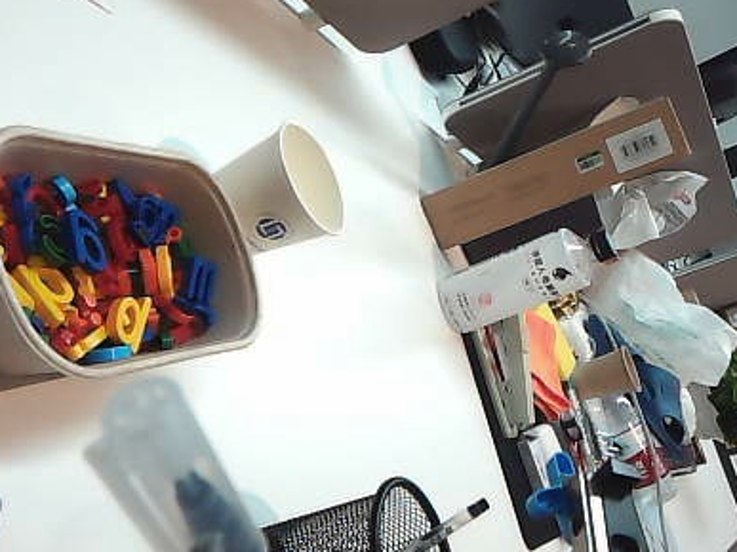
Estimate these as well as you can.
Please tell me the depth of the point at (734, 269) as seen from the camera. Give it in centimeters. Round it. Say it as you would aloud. two hundred fifty-nine centimetres
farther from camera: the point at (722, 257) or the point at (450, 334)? the point at (722, 257)
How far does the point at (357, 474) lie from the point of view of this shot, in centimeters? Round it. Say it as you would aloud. sixty-three centimetres
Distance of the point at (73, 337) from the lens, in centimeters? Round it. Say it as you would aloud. thirty-nine centimetres
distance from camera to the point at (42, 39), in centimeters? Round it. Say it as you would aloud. forty-eight centimetres
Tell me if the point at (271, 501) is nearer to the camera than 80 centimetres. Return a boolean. true
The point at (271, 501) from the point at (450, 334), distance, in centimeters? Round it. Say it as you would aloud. forty-four centimetres
